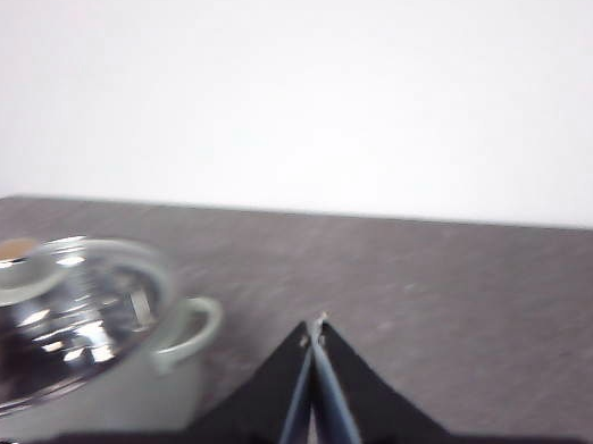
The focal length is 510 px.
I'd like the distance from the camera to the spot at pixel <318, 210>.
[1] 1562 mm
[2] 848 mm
[2] 848 mm
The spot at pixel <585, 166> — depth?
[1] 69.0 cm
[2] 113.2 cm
[1] 69.0 cm
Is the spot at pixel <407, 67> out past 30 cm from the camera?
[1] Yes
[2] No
[1] Yes
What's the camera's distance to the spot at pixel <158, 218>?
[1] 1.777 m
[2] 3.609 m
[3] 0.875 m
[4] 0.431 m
[3] 0.875 m
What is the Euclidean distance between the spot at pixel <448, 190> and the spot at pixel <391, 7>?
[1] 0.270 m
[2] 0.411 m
[1] 0.270 m
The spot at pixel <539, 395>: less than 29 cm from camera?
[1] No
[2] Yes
[1] No
